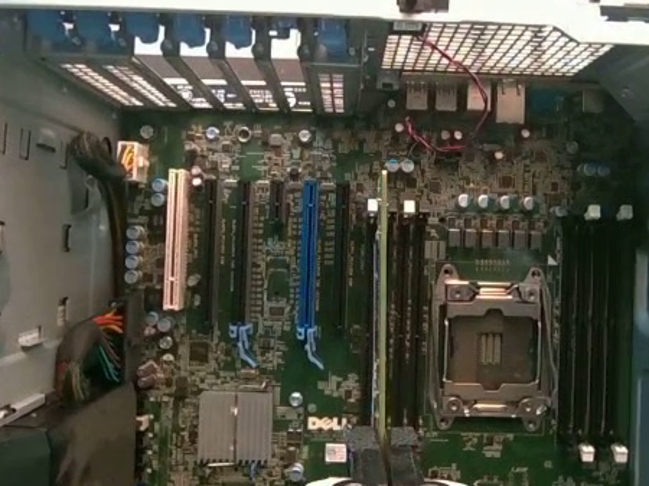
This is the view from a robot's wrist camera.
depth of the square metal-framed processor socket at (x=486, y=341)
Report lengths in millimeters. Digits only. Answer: 356
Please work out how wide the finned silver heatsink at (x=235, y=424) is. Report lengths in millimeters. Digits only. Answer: 44
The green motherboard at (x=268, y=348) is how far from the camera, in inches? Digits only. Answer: 14.0
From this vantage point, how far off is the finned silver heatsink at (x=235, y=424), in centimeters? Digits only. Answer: 34.7
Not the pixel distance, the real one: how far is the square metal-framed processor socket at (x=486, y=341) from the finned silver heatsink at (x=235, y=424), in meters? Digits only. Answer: 0.164
